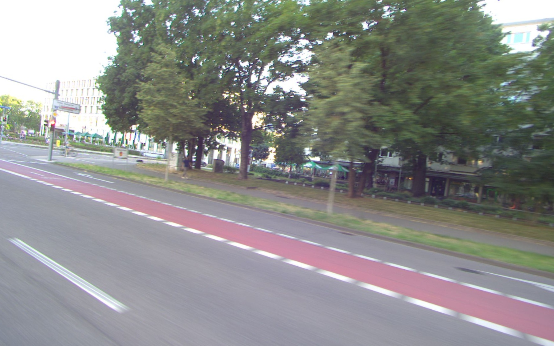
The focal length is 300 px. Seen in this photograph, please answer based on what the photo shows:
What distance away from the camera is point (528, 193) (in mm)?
13622

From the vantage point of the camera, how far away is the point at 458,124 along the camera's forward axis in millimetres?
14539

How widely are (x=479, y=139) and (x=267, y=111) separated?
1180cm

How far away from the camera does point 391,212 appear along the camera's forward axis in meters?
15.5

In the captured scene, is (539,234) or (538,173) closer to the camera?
(539,234)

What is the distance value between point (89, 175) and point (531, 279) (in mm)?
20146

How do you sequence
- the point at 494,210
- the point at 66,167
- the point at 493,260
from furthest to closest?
1. the point at 494,210
2. the point at 66,167
3. the point at 493,260

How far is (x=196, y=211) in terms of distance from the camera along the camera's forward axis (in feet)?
32.8

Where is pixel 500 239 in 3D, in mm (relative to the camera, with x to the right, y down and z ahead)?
(8667, 2506, 11821)

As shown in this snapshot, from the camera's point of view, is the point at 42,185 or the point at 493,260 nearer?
the point at 493,260

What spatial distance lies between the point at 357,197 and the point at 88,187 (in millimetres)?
14296

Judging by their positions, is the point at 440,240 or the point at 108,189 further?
the point at 108,189

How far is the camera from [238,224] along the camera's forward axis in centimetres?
866

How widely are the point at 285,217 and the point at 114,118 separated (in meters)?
18.8

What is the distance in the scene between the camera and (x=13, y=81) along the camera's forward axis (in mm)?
22024

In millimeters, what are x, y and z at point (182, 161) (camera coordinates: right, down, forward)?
(-8119, -936, 26065)

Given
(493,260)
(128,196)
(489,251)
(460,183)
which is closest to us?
(493,260)

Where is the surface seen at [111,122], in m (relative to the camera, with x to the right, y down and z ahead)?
(-13.17, -3.83, 24.13)

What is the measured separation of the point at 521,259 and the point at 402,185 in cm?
4029

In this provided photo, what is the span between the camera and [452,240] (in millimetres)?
10828

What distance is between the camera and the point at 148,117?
627 inches

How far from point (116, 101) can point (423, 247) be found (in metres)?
23.4

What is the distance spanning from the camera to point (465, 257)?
8378 millimetres
